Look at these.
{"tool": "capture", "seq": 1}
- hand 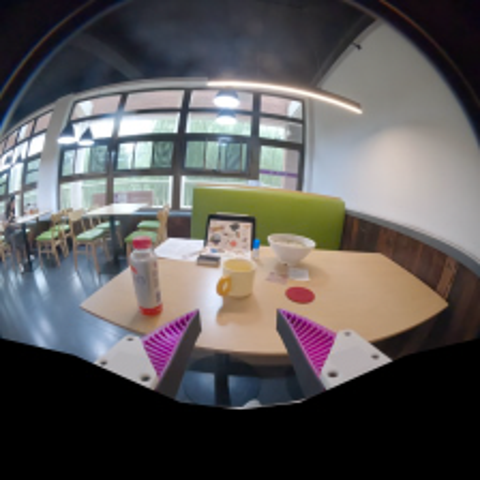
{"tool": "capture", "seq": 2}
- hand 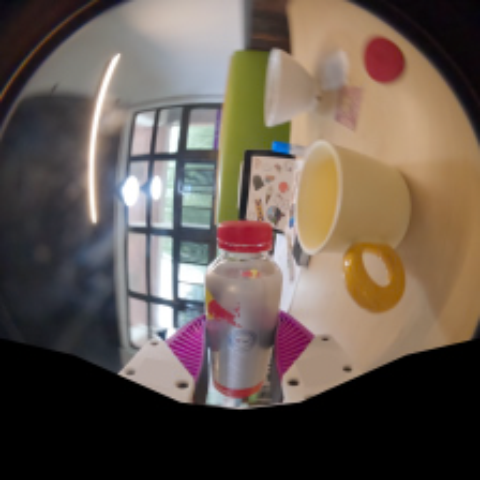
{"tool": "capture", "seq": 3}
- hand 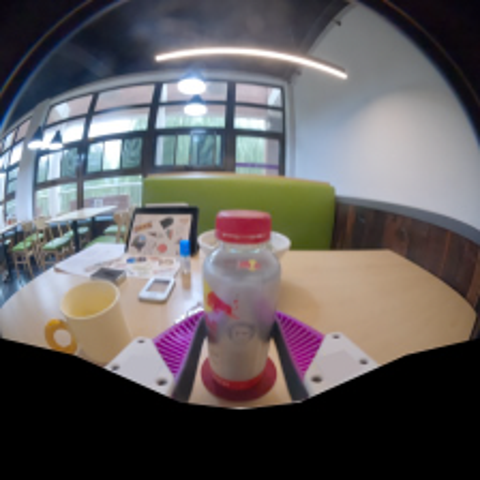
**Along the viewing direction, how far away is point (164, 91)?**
2175 millimetres

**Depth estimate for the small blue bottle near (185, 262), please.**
435 millimetres

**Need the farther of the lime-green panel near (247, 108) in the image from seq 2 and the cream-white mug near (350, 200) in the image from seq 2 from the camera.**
the lime-green panel

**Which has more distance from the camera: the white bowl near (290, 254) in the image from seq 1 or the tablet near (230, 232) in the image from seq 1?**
the tablet

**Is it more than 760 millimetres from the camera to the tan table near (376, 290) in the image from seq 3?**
no

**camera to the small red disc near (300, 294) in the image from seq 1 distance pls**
512 millimetres

